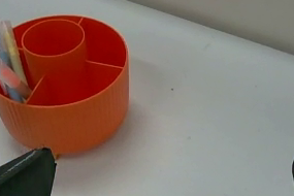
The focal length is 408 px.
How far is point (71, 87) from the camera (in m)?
0.42
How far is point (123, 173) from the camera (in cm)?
44.0
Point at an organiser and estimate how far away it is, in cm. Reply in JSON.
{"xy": [62, 115], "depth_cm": 38.5}
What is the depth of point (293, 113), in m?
0.52
